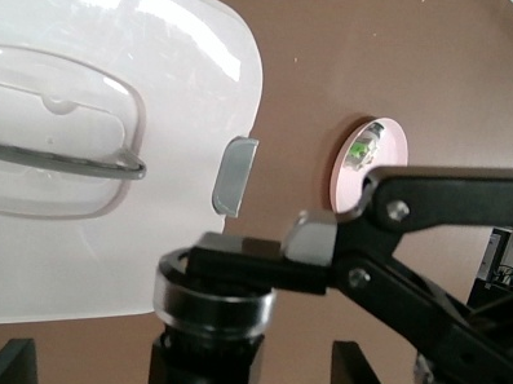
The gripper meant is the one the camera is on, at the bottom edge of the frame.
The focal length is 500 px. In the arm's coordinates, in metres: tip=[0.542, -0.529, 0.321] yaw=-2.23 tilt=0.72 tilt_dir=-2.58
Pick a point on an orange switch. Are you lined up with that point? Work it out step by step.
Orange switch: at (207, 360)
Where the gripper would land, going straight down: (9, 217)
Gap right in the image ≈ 0.012 m
Gap up in the image ≈ -0.004 m
Image right, in the arm's axes = (cos(yaw), sin(yaw)) = (cos(-2.23), sin(-2.23)) = (-0.612, -0.790)
Image up, in the arm's axes = (-sin(yaw), cos(yaw)) = (0.790, -0.612)
Move = gap right × image right + gap up × image up = 0.012 × (-0.612, -0.790) + (-0.004) × (0.790, -0.612) = (-0.011, -0.007) m
Target = tip + move = (0.542, -0.529) + (-0.011, -0.007) = (0.531, -0.536) m
Length of the move = √((-0.011)² + (-0.007)²) = 0.013 m
Lined up (within 0.02 m)? 0.013 < 0.02, so yes
